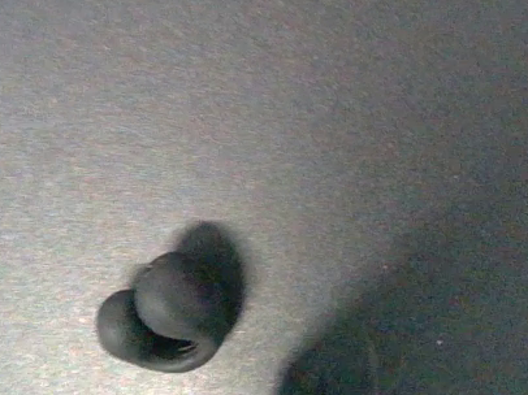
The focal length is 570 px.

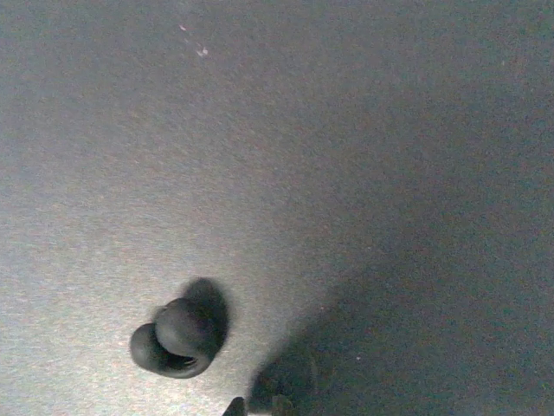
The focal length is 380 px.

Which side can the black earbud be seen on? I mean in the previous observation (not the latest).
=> Left
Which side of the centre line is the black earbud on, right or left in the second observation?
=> Left
